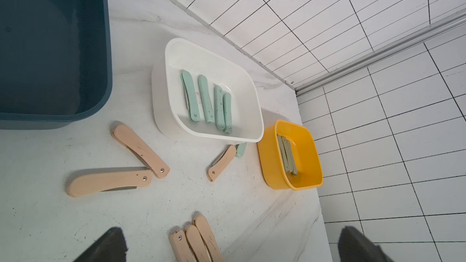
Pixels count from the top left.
By how much, and which way, is the white rectangular plastic storage box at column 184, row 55 off to the side of the gripper?
a. 8 cm to the left
b. 8 cm to the right
a. 8 cm to the left
From the tips of the fingers, how far forward along the approach axis is the white rectangular plastic storage box?
a. 35 cm
b. 17 cm
c. 69 cm
d. 138 cm
a. 35 cm
